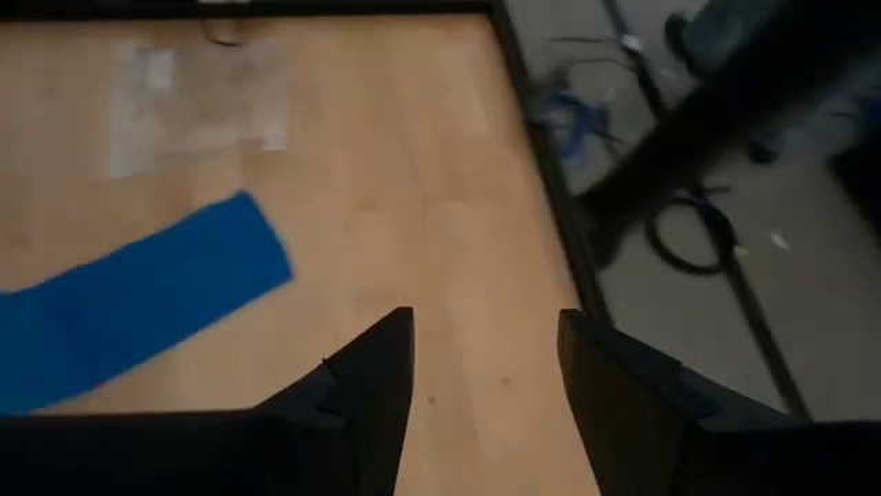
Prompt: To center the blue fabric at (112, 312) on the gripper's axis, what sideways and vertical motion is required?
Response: Left: 0.283 meters; down: 0.120 meters.

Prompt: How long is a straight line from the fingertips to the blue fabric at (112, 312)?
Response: 0.382 meters.

